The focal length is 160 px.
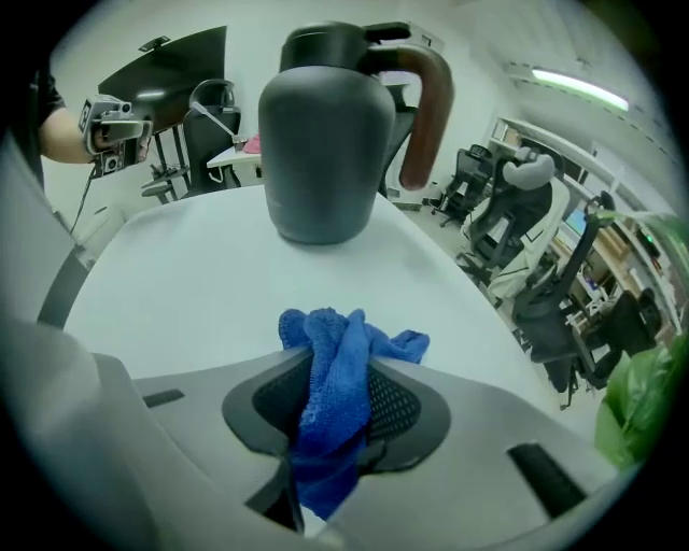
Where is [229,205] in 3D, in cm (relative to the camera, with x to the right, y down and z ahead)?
(-19.9, -11.6, 24.4)

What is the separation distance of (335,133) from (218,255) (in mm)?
174

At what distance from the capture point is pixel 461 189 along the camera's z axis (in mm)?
1669

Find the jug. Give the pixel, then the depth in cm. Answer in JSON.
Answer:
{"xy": [322, 129], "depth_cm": 9.8}

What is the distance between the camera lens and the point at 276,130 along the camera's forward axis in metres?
0.105

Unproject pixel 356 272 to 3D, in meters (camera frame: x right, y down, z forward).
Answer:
(0.016, 0.003, 0.169)

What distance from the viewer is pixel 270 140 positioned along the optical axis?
0.113 metres

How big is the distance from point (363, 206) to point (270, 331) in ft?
0.474

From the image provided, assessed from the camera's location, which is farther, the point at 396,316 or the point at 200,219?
the point at 200,219

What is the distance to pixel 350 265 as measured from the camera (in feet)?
0.577

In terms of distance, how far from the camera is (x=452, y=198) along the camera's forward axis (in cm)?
181.1

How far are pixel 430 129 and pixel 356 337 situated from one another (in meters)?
0.146

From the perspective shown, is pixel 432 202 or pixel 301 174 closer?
pixel 301 174

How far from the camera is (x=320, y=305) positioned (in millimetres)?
138

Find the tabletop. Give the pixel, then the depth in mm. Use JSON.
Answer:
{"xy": [194, 290], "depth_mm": 127}

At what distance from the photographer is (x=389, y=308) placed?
144 millimetres

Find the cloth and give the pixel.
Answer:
(334,400)

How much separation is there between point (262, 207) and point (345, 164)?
0.186 m

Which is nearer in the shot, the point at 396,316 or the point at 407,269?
the point at 396,316

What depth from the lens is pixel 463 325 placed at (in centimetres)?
13.7
